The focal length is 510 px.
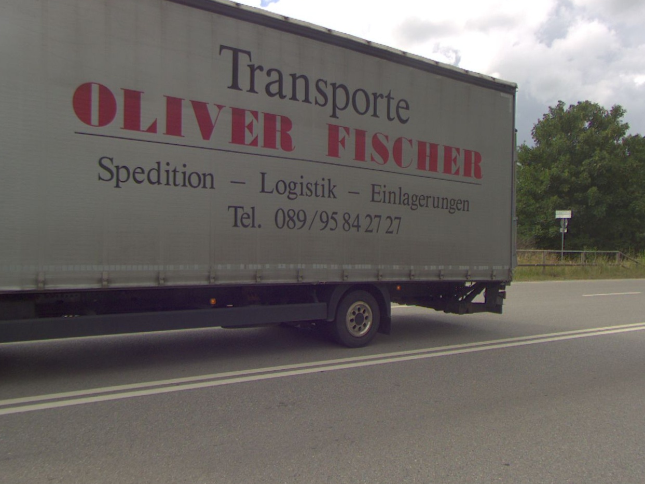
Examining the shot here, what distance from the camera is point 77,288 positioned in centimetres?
514

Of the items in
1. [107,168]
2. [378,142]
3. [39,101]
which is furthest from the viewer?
[378,142]

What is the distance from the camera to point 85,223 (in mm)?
4896

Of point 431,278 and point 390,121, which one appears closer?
point 390,121

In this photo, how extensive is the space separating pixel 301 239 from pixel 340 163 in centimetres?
111

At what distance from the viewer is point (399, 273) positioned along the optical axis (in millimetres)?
7187

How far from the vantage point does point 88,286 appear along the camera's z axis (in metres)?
4.95

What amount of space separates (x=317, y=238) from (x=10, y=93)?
3.69m

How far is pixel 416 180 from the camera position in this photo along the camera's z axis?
24.1ft

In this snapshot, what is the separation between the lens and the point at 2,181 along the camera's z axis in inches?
176

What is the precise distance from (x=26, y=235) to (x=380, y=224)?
4.38 meters

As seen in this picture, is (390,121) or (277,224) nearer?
(277,224)

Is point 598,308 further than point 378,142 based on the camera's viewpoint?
Yes

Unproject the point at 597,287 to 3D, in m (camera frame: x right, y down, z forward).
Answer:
(8.27, 1.33, 16.43)

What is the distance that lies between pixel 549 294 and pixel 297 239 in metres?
10.2

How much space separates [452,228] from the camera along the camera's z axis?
7911 millimetres

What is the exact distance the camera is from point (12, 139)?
4.43 meters

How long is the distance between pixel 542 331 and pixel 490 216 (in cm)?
195

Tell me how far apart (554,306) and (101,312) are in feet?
32.7

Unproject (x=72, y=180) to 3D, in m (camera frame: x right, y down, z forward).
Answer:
(-2.47, -0.58, 4.83)

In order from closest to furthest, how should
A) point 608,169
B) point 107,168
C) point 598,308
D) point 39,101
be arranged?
point 39,101 → point 107,168 → point 598,308 → point 608,169

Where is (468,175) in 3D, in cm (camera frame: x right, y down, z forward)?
(222, -98, 811)

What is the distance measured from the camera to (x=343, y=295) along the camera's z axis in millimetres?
6972
